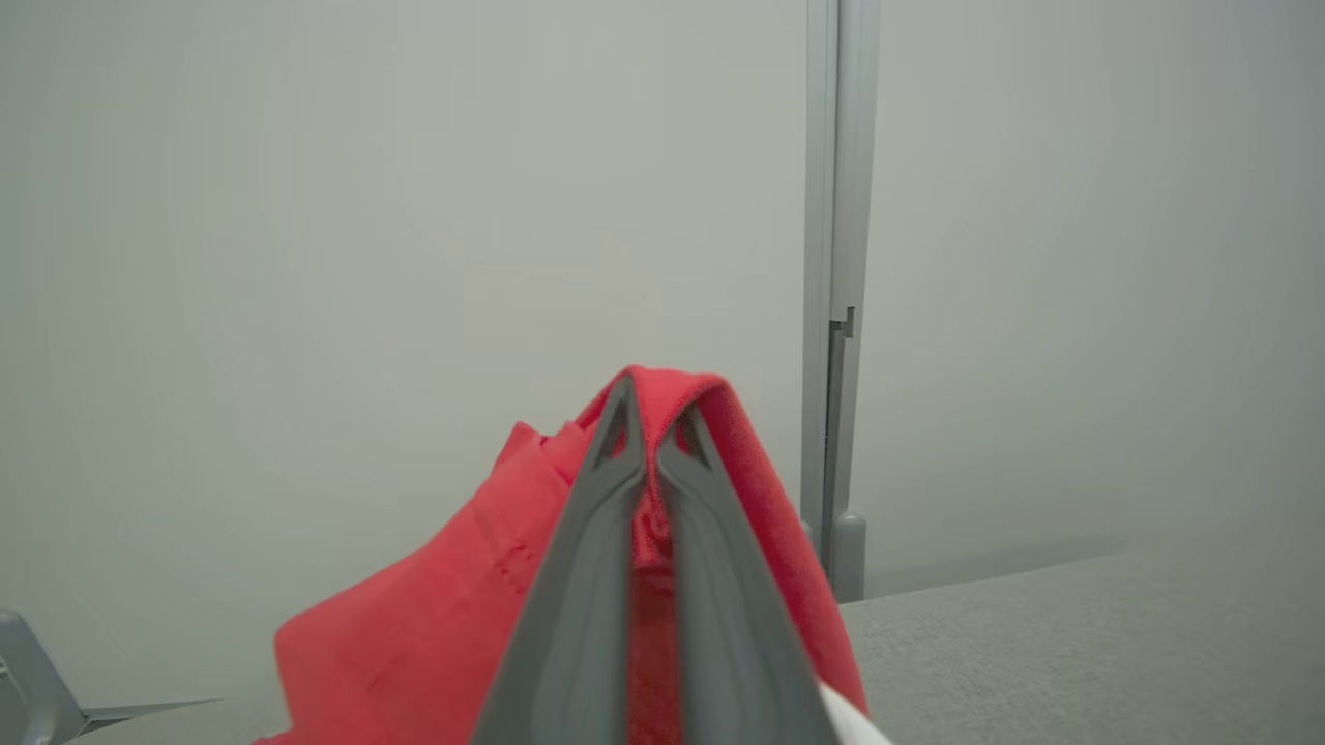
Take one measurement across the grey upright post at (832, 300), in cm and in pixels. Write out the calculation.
Real size ≈ 6.6 cm
Endpoints: (805, 300), (863, 301)
Size in the image = √((863 - 805)² + (301 - 300)²) = 58 px
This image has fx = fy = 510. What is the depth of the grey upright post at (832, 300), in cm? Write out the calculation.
Distance from the camera = focal length · real size / size in the image = 510 · 6.6 / 58 = 58.0 cm
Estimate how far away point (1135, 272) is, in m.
0.571
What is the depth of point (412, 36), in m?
0.426
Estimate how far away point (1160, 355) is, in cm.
61.0
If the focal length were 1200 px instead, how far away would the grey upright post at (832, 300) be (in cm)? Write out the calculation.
Distance from the camera = focal length · real size / size in the image = 1200 · 6.6 / 58 = 136.6 cm
